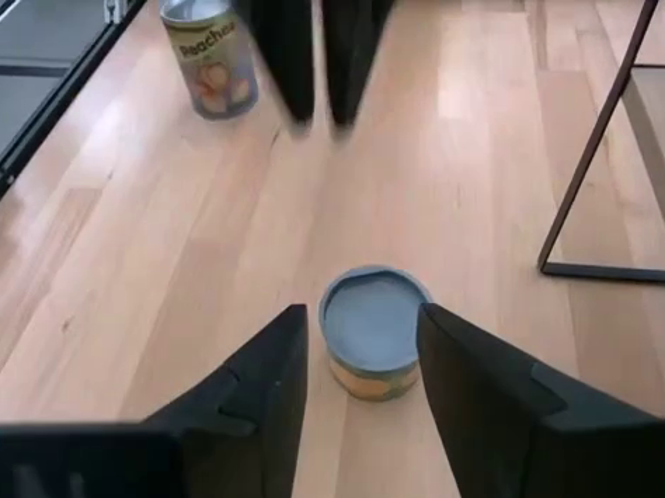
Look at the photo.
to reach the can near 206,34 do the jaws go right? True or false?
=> false
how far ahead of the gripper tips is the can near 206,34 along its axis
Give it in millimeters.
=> 318 millimeters
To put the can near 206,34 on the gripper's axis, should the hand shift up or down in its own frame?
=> up
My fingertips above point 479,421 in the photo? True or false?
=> true
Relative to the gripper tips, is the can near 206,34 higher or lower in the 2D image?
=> higher
